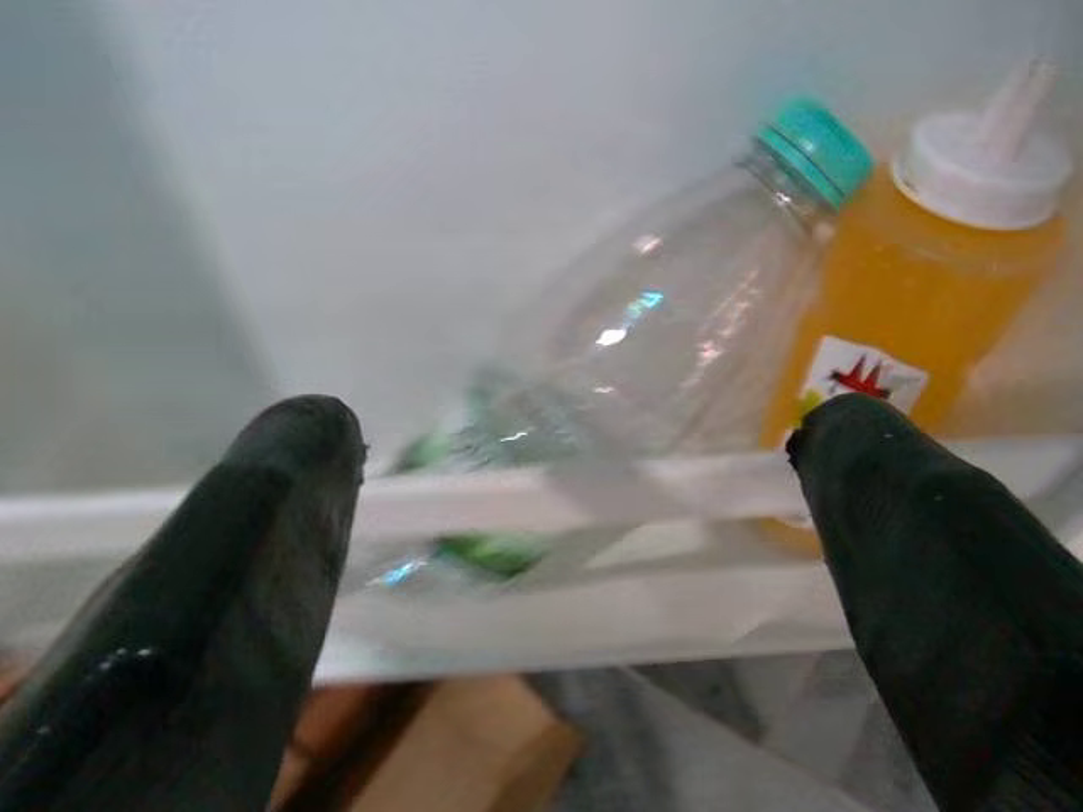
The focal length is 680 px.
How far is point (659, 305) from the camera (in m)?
0.189
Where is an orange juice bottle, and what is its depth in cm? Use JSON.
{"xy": [950, 237], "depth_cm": 14.6}
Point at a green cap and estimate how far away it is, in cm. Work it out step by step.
Position in the image: (806, 136)
Endpoints: (779, 113), (860, 185)
Size in the image = √((860 - 779)² + (185 - 113)²) = 108 px
Physical size ≈ 2.7 cm
Depth = focal length × physical size / size in the image = 680 × 2.7 / 108 = 17.0 cm
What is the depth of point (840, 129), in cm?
16.6
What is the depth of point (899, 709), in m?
0.075
